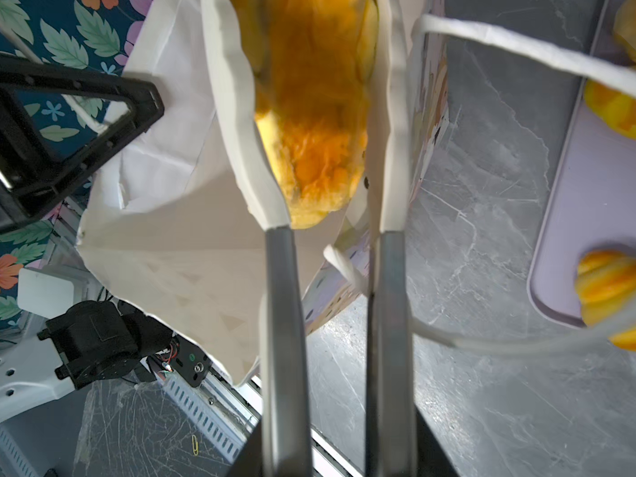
**Estimate the extra distance from the camera to the spot at (134, 405) compared with the spot at (14, 71).**
39.5 cm

**Estimate the extra distance from the camera to the lilac tray at (616, 202) compared with the spot at (131, 76).**
11.3 cm

**Estimate the extra distance from the camera to the spot at (474, 177) compared with the spot at (616, 304).**
8.9 cm

**how far away is the spot at (97, 250) from the camera in this shot**
17.6 cm

**How far does the spot at (290, 37) lie from the point of view of this shot?**
9.8 cm

**For the log: distance between the spot at (97, 250) and the lilac tray at (616, 202)?**
42.8 cm

